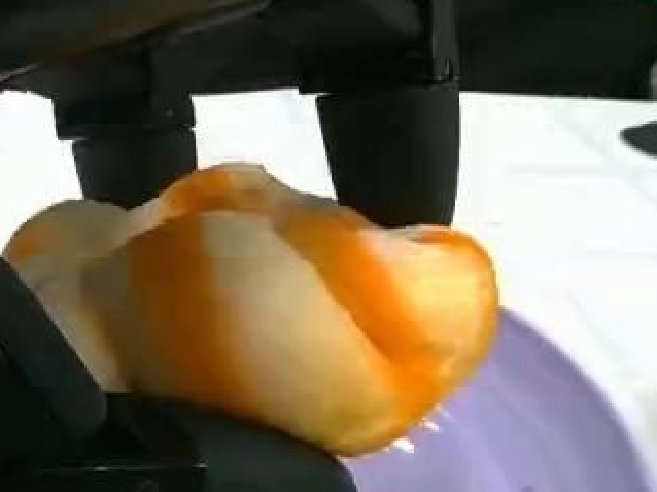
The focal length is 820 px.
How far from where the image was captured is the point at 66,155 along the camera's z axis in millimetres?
405

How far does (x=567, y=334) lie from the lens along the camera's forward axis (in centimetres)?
31.8

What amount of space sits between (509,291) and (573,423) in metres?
0.108

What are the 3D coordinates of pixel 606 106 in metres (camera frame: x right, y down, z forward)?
(0.198, -0.101, 0.571)

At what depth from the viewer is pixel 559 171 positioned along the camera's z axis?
1.511ft

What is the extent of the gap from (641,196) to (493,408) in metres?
0.236

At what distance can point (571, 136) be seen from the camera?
51.3 cm

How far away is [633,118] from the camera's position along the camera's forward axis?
0.555 metres

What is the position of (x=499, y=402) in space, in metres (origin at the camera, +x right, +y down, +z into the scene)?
(0.053, 0.049, 0.257)

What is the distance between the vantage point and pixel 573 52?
2.433ft

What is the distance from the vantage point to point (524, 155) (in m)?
0.476

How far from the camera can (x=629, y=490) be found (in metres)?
0.213

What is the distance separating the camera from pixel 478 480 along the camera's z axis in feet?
0.784

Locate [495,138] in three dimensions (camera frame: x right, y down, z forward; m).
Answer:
(0.102, -0.066, 0.494)

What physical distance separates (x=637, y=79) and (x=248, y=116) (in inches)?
17.93

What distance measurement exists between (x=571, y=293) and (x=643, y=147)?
0.204 meters
